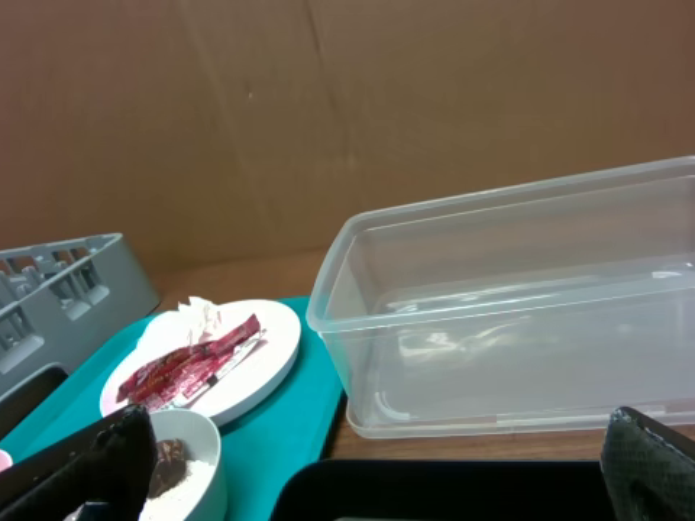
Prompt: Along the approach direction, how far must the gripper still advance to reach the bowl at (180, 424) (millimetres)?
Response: About 180 mm, forward only.

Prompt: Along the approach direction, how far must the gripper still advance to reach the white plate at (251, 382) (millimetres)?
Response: About 250 mm, forward only.

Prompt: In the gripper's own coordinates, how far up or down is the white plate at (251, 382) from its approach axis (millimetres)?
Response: It's 193 mm down in the gripper's frame.

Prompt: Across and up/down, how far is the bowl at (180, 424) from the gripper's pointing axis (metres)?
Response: Shift 0.141 m to the left and 0.174 m down.

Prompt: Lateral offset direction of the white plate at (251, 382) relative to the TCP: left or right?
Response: Pretty sure it's left.

